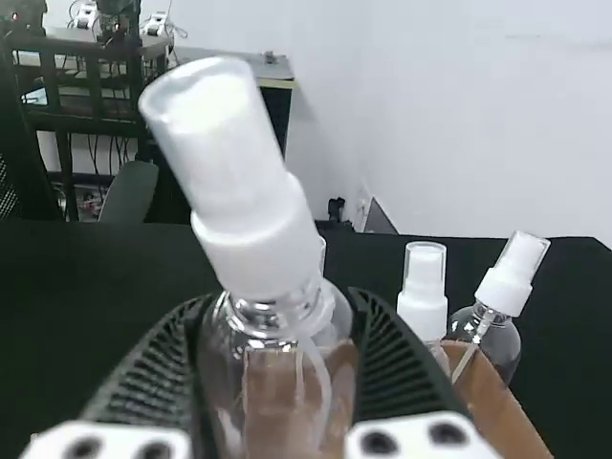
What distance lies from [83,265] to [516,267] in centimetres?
34.6

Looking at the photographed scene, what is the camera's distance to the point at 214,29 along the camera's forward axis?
1.723 metres

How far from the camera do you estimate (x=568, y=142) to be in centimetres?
64.9

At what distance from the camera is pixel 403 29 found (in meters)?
1.295

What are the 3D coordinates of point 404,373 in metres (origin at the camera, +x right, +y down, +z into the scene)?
(0.022, 0.032, 0.093)

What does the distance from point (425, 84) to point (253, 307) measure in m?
1.169

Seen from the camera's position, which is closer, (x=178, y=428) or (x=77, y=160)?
(x=178, y=428)

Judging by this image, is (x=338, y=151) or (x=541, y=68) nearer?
(x=541, y=68)

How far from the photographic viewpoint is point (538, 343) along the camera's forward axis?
362 mm

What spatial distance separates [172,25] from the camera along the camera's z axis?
169.2 cm

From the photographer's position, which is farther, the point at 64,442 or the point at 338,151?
the point at 338,151

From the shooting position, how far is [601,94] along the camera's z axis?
1.929ft

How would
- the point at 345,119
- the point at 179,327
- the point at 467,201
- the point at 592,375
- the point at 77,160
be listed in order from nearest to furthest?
the point at 179,327
the point at 592,375
the point at 467,201
the point at 77,160
the point at 345,119

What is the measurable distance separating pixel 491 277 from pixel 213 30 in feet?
5.768

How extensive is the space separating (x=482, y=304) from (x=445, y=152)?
2.869 feet

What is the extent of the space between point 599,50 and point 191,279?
0.619 m

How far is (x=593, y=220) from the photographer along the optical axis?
1.954ft

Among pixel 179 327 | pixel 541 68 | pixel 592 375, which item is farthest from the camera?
pixel 541 68

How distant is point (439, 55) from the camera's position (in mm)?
1072

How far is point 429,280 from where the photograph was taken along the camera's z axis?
0.620 feet

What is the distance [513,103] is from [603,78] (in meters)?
0.198

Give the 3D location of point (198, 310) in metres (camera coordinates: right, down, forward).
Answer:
(-0.026, 0.022, 0.109)

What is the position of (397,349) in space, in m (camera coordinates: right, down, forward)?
(0.022, 0.028, 0.098)
